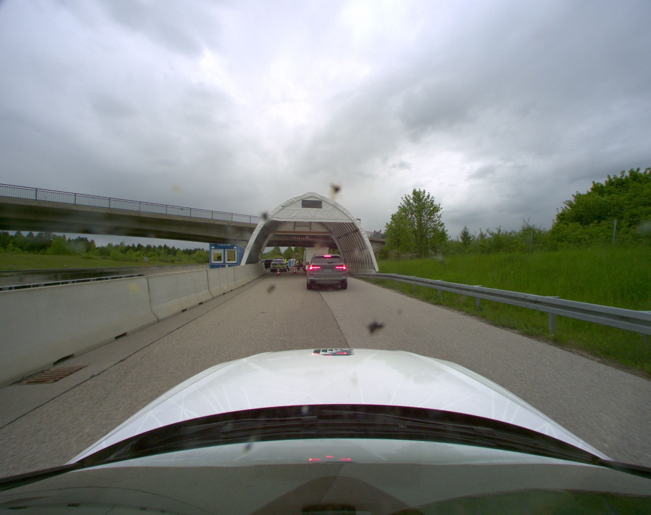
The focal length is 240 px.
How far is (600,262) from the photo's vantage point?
24.5ft

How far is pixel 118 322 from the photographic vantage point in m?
4.99

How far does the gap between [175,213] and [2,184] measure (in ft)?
42.6

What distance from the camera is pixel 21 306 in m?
3.41

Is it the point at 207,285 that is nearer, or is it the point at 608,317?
the point at 608,317

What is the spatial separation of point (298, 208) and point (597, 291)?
16472 mm

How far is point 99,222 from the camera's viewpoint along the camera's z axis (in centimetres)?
2661

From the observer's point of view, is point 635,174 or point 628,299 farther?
point 635,174

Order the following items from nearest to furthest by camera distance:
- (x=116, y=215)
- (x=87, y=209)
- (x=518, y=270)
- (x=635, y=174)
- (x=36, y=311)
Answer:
(x=36, y=311)
(x=518, y=270)
(x=635, y=174)
(x=87, y=209)
(x=116, y=215)

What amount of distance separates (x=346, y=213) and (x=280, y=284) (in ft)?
28.3

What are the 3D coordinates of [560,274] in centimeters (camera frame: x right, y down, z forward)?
(650, 53, 688)

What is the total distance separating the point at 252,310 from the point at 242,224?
2901 cm

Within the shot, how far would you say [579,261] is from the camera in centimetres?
789

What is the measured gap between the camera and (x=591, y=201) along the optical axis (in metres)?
14.9

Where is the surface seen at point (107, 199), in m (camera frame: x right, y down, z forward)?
(-23.39, -5.85, 25.62)

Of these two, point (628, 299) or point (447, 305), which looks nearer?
point (628, 299)

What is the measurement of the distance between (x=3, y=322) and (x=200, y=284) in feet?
18.6

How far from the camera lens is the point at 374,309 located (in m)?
7.13

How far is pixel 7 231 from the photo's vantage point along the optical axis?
29.8 m

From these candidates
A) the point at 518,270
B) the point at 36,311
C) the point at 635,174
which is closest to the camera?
the point at 36,311

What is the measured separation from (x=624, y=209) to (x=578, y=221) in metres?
2.29

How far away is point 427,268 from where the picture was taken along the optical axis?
14.1 m

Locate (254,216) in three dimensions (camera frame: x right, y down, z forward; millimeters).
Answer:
(-10863, -5624, 34956)
